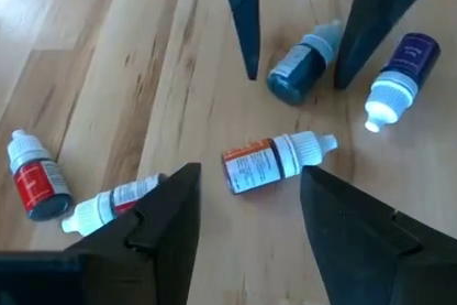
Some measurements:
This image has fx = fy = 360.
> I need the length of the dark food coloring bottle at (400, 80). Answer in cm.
4.9
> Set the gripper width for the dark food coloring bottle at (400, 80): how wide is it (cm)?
1.7
